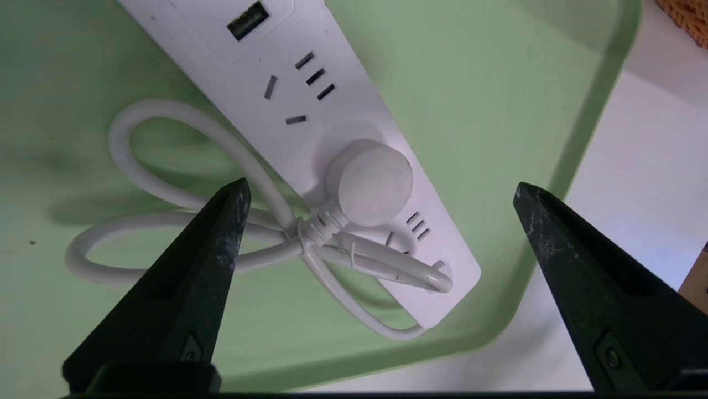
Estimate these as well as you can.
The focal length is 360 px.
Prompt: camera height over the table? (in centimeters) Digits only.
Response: 15.4

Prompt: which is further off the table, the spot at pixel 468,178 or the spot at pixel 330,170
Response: spot at pixel 330,170

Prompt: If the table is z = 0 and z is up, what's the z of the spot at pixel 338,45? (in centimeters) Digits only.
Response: 3.5

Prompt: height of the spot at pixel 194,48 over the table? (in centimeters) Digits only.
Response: 3.5

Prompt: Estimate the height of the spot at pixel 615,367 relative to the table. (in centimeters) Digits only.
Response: 13.1

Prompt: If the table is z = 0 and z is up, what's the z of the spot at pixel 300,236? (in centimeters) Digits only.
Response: 4.4

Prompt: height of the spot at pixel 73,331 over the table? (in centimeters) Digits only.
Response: 0.0

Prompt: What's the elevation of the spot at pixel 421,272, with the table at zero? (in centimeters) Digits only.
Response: 4.9

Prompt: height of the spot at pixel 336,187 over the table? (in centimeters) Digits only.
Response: 4.6

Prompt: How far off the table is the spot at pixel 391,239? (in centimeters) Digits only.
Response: 3.5

